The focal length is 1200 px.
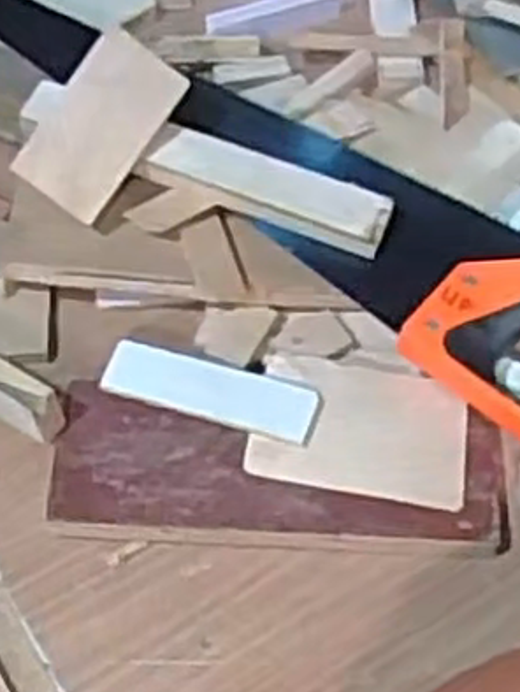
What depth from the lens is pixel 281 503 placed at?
2.101 feet

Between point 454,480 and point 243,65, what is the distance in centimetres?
35.4

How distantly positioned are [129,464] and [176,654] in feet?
0.351

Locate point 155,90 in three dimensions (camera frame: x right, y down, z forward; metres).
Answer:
(-0.062, -0.150, 0.708)

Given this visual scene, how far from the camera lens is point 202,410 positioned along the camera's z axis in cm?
66.6

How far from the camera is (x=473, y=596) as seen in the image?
629 millimetres

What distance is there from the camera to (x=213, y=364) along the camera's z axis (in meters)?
0.681

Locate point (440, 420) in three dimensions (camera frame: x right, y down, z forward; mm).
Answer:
(101, 42, 681)

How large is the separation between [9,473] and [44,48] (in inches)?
11.21

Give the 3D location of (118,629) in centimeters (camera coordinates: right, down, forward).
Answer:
(-7.4, 14.9, 62.1)

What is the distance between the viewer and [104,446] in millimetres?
661

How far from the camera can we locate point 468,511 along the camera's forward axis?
63.9 centimetres

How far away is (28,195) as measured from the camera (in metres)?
0.711

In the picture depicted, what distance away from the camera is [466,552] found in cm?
63.8

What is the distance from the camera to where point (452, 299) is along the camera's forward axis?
67.8 cm

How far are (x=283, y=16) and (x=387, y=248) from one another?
0.257 m
